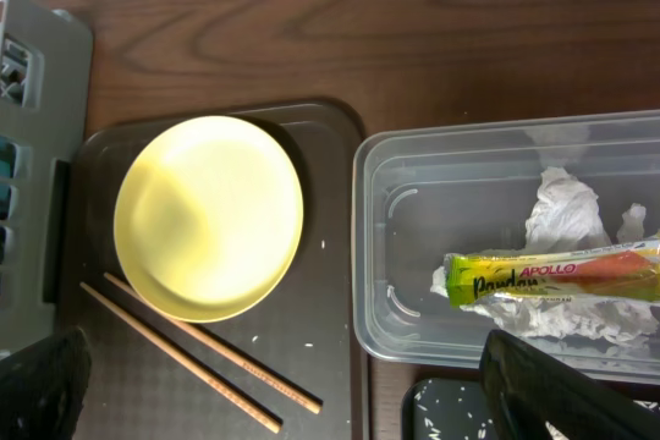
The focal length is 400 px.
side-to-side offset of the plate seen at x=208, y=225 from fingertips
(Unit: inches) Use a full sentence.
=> To line the gripper up with the plate seen at x=208, y=225, it needs to move 2.7 in left.
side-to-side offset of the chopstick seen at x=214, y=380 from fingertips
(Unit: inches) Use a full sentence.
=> To line the gripper up with the chopstick seen at x=214, y=380, it needs to move 2.3 in left.
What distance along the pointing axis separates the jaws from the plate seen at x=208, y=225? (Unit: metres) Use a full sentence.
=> Counting only the direction the gripper points, the plate seen at x=208, y=225 is ahead of the jaw tips by 0.264 m.
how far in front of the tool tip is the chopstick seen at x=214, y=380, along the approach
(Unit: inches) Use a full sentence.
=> The approach depth from the fingertips to the chopstick seen at x=214, y=380 is about 7.3 in.
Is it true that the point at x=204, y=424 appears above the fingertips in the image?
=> No.
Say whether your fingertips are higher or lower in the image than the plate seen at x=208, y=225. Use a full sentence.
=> The fingertips are lower in the image.
